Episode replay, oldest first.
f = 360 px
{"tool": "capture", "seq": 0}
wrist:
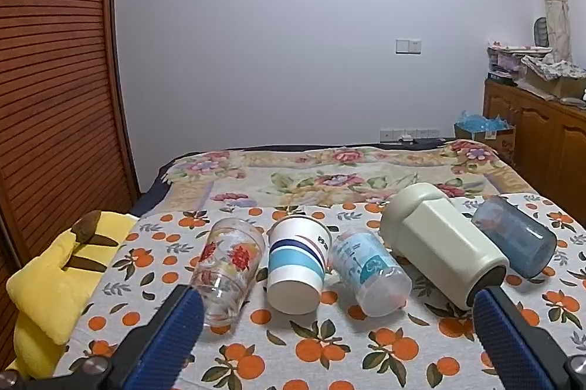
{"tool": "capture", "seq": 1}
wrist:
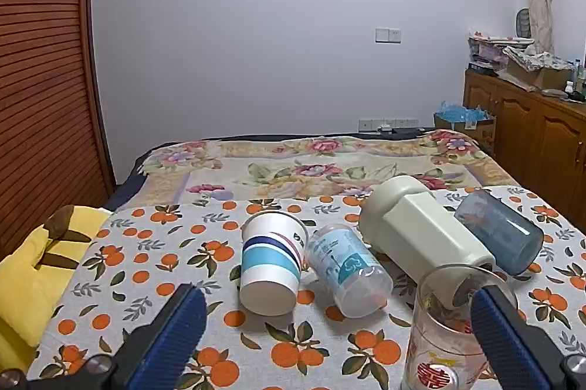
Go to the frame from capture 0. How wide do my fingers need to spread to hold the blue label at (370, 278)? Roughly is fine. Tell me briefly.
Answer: A grasp on the blue label at (370, 278) requires a jaw opening of about 2 in.
